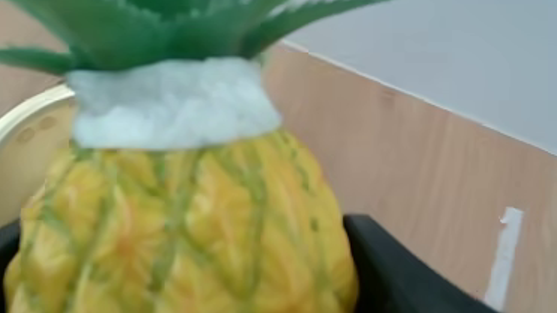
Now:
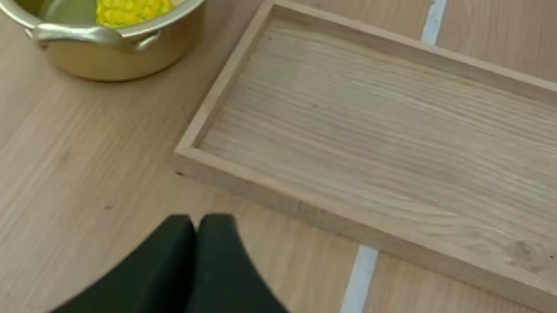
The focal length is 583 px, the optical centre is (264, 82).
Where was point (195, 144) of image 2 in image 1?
out of view
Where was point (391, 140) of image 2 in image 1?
out of view
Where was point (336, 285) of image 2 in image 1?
out of view
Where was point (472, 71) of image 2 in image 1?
out of view
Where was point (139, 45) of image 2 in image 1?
out of view
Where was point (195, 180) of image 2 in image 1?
out of view
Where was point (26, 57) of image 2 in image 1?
out of view
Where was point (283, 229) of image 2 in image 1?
out of view
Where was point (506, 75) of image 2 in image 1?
out of view
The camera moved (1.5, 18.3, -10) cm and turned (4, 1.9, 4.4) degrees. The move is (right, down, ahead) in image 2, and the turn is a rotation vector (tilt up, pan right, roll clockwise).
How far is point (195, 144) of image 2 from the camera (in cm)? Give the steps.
In image 1: out of view, so can't triangulate
Estimated depth ~ 37.6 cm
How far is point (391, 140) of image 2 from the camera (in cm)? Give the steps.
In image 1: out of view, so can't triangulate
Estimated depth ~ 39.5 cm
